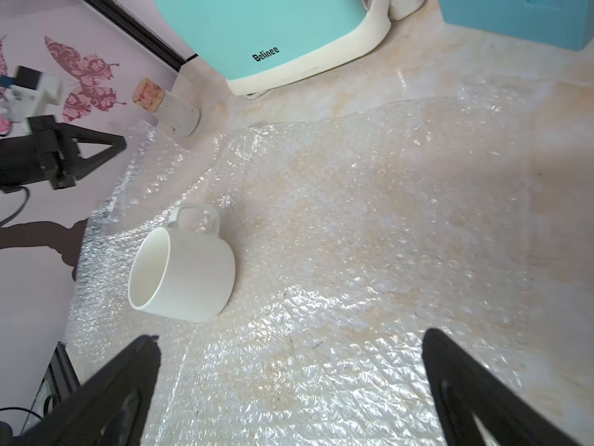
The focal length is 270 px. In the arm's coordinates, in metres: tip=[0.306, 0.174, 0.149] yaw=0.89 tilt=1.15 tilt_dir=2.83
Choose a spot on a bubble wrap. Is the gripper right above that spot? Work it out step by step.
Bubble wrap: at (373, 232)
Spot straight below the gripper: (418, 363)
Offset right in the picture ≈ -0.016 m
Offset up in the picture ≈ 0.093 m
Picture right, in the arm's axes = (cos(yaw), sin(yaw)) = (cos(0.89), sin(0.89)) = (0.629, 0.777)
Picture up, in the arm's axes = (-sin(yaw), cos(yaw)) = (-0.777, 0.629)
Move = offset right × picture right + offset up × picture up = -0.016 × (0.629, 0.777) + 0.093 × (-0.777, 0.629) = (-0.082, 0.046) m
New position = tip + move = (0.306, 0.174) + (-0.082, 0.046) = (0.224, 0.220) m
Length of the move = √((-0.082)² + 0.046²) = 0.094 m
Lined up (within 0.02 m)? 0.094 ≥ 0.02, so no
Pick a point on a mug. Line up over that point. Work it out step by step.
Mug: at (184, 274)
Spot straight below the gripper: (418, 363)
Offset right in the picture ≈ -0.191 m
Offset up in the picture ≈ 0.073 m
Picture right, in the arm's axes = (cos(yaw), sin(yaw)) = (cos(0.89), sin(0.89)) = (0.629, 0.777)
Picture up, in the arm's axes = (-sin(yaw), cos(yaw)) = (-0.777, 0.629)
Move = offset right × picture right + offset up × picture up = -0.191 × (0.629, 0.777) + 0.073 × (-0.777, 0.629) = (-0.177, -0.102) m
New position = tip + move = (0.306, 0.174) + (-0.177, -0.102) = (0.129, 0.072) m
Length of the move = √((-0.177)² + (-0.102)²) = 0.204 m
Lined up before the move (within 0.02 m)? 0.204 ≥ 0.02, so no
